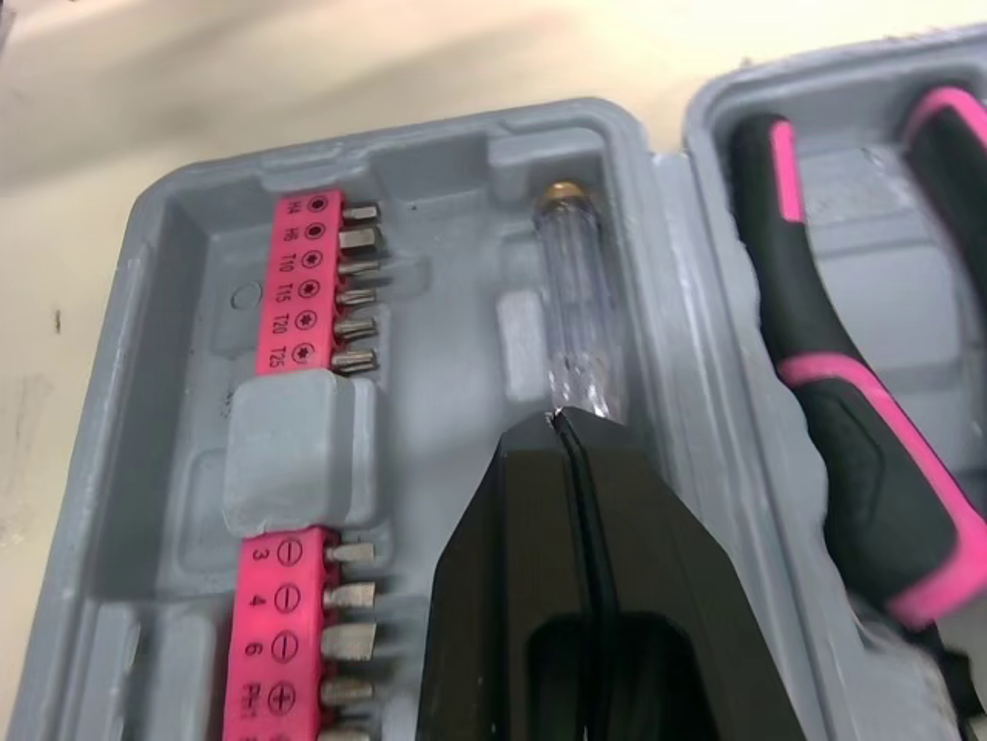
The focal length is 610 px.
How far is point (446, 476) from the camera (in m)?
0.124
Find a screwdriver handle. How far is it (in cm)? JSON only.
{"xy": [906, 539], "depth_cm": 9.2}
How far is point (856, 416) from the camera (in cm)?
10.1
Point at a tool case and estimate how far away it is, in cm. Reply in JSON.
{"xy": [128, 647], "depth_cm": 10.4}
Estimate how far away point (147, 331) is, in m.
0.132
